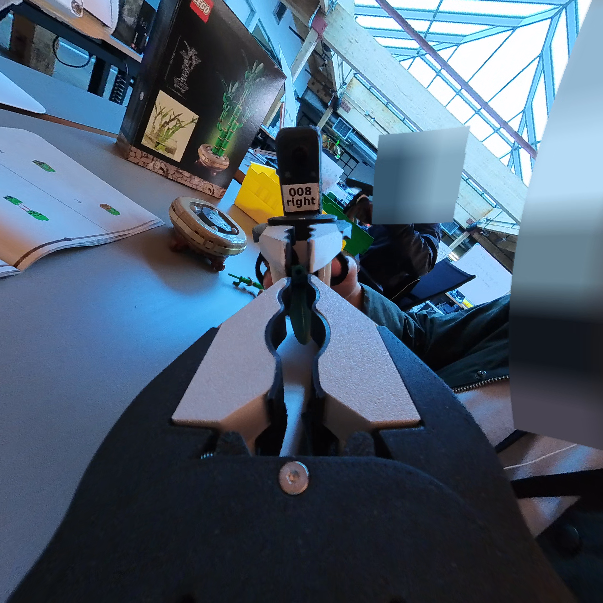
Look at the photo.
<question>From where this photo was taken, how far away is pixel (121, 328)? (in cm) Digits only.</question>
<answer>20.2</answer>
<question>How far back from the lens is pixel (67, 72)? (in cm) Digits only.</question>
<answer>230.9</answer>
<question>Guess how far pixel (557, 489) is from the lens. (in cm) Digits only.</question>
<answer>19.1</answer>
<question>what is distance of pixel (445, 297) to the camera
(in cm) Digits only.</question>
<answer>442.4</answer>
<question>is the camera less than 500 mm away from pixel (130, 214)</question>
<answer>Yes.</answer>
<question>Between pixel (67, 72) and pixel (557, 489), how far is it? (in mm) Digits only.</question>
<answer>3857</answer>
